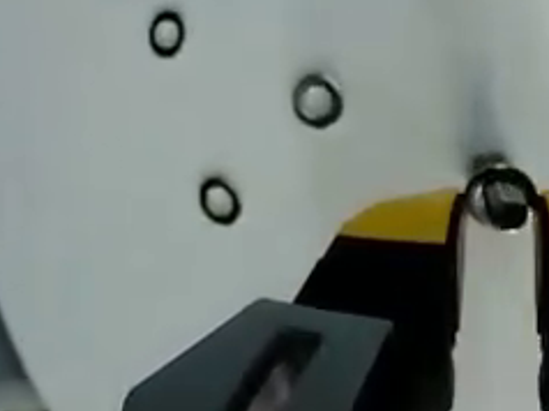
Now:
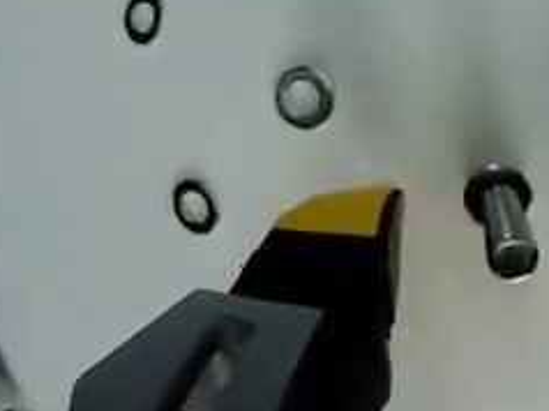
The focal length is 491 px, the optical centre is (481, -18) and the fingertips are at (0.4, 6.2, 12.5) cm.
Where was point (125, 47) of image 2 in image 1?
[149, 60]
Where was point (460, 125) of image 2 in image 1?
[456, 125]
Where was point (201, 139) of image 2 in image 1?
[224, 140]
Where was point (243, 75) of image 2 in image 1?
[261, 82]
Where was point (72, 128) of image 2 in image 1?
[98, 135]
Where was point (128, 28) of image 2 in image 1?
[152, 44]
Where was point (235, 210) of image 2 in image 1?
[255, 202]
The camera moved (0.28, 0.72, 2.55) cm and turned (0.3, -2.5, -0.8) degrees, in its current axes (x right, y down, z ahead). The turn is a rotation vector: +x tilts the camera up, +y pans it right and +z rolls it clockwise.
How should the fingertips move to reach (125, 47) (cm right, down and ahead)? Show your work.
Match in image 1: (149, 60)
Lens distortion: too large to triangulate
Depth: about 14.4 cm
Right of the camera: about -13.0 cm
Down from the camera: about 2.4 cm
From the fingertips = (right, down, depth) - fingertips = (-13.0, 2.4, 14.4) - (0.4, 6.2, 12.5) = (-13.4, -3.8, 1.9) cm
Between the fingers? no
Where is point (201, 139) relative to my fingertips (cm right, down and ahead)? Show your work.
Match in image 1: (224, 140)
Lens distortion: too large to triangulate
Depth: about 13.9 cm
Right of the camera: about -9.4 cm
Down from the camera: about 5.3 cm
From the fingertips = (right, down, depth) - fingertips = (-9.4, 5.3, 13.9) - (0.4, 6.2, 12.5) = (-9.8, -0.9, 1.4) cm
Between the fingers? no
